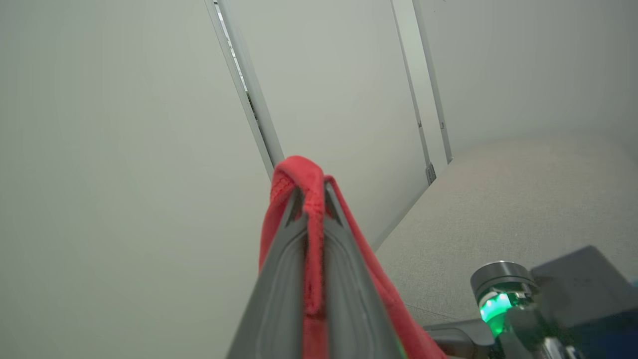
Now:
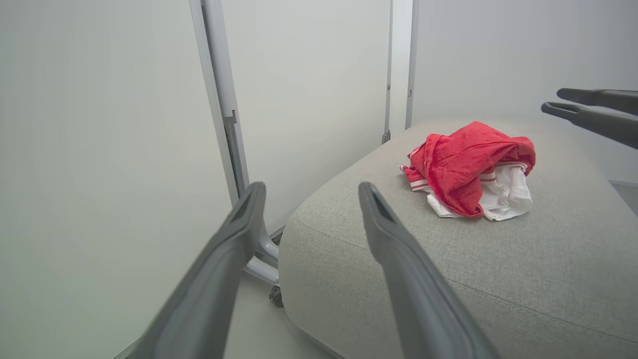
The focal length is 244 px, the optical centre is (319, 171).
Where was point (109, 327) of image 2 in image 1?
out of view
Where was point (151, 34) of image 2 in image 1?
[233, 163]
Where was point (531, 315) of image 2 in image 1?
out of view
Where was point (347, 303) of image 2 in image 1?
out of view
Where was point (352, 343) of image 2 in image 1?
out of view
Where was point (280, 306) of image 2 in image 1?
out of view
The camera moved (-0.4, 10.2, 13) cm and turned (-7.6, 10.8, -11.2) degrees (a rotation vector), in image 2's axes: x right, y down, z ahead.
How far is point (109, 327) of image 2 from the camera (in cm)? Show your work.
In image 1: out of view, so can't triangulate
Depth by eye ~ 46.0 cm
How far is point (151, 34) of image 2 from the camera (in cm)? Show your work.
In image 1: (233, 163)
Lens distortion: too large to triangulate
Depth by eye ~ 44.5 cm
